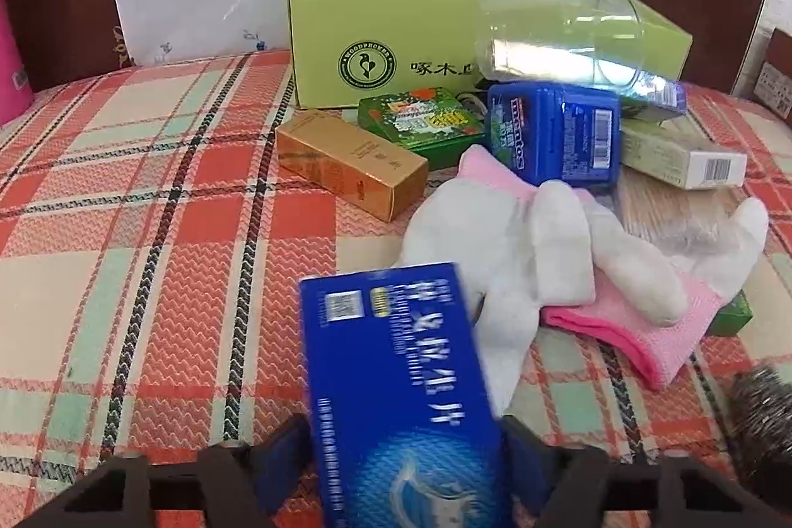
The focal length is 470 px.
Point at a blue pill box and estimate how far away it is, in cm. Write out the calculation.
Pixel: (403, 428)
Endpoints: (312, 429), (489, 406)
Size in pixels = √((489 − 312)² + (429 − 406)²) = 178 px
True size ≈ 5.1 cm
Distance = focal length × true size / size in pixels = 470 × 5.1 / 178 = 13.5 cm
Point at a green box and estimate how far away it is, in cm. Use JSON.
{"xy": [390, 21], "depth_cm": 24.1}
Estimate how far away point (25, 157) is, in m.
0.257
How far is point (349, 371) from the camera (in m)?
0.137
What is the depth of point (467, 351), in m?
0.142
